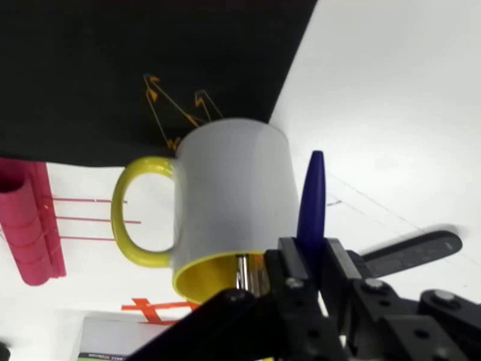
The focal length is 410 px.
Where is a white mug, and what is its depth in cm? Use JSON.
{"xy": [239, 185], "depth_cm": 23.1}
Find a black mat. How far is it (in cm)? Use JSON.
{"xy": [80, 72], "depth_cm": 22.4}
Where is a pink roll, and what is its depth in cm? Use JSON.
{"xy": [24, 239], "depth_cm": 32.3}
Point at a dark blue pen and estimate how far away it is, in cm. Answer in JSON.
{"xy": [311, 194], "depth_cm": 16.1}
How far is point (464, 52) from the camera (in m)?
0.226
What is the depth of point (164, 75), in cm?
22.9
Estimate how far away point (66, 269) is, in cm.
42.7
